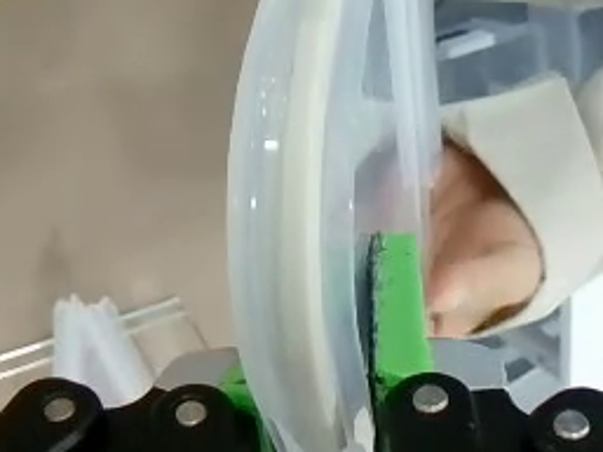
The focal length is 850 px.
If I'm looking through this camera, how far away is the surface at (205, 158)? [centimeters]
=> 50.9 centimetres
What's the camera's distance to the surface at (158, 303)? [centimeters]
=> 53.6 centimetres
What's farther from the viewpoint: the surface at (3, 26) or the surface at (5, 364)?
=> The surface at (5, 364)
